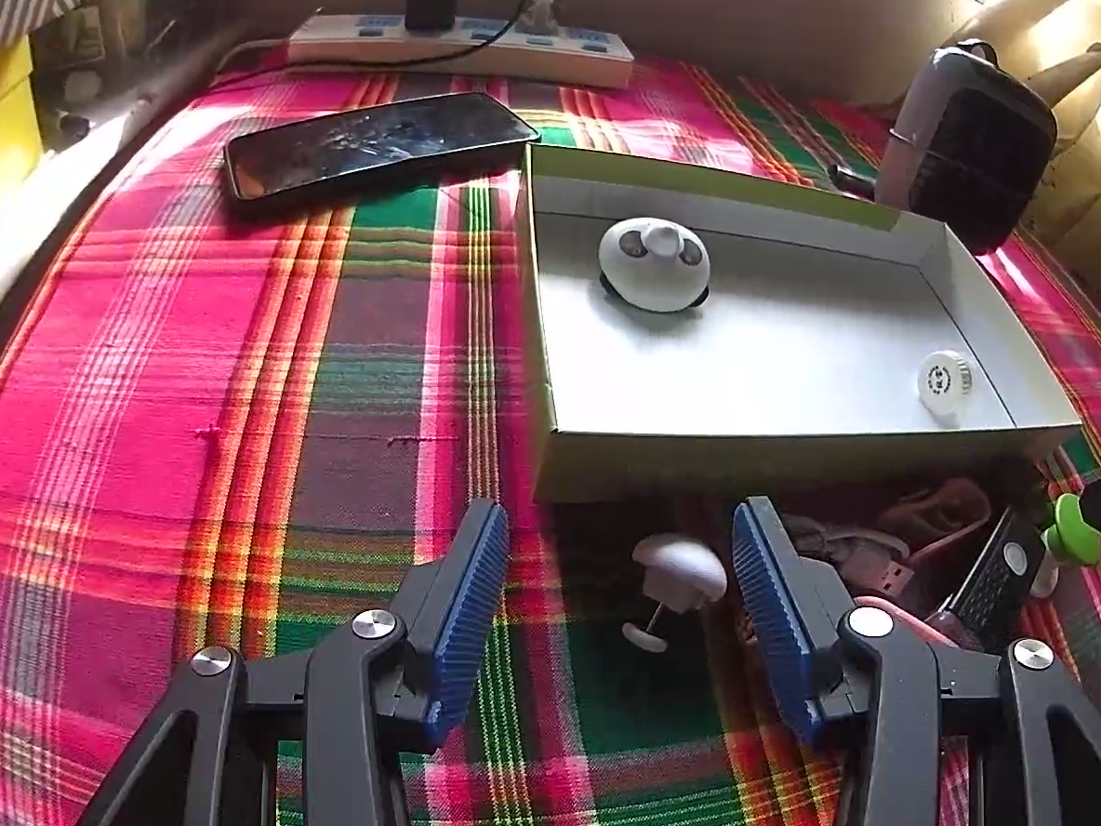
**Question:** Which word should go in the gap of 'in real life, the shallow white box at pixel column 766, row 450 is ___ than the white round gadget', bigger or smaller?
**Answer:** Bigger

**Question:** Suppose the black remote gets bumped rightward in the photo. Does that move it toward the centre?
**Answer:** No

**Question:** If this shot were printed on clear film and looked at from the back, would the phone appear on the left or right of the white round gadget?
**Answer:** Right

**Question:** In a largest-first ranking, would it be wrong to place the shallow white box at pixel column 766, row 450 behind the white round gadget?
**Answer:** Yes

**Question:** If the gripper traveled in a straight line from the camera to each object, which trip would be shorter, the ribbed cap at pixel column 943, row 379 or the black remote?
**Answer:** The black remote

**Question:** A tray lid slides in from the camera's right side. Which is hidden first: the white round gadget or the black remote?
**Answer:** The black remote

